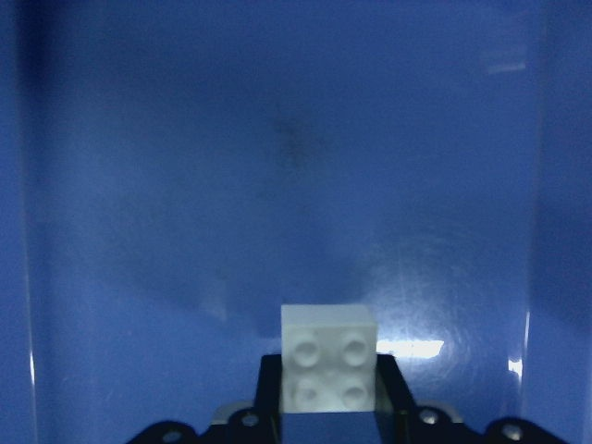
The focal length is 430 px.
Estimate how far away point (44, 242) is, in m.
0.18
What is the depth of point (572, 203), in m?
0.17
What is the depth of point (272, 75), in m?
0.18
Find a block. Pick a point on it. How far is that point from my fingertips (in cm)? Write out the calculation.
Where the fingertips would meet: at (331, 377), depth ≈ 16.0 cm
Block: at (327, 339), depth ≈ 14.4 cm
Ahead = object depth − fingertip depth = 14.4 − 16.0 = -1.6 cm
Right of the fingertips ≈ -0.3 cm
Down from the fingertips ≈ -1.8 cm
Straight-line distance = √(ahead² + right² + down²) = √((-1.6)² + (-0.3)² + (-1.8)²) = 2.4 cm
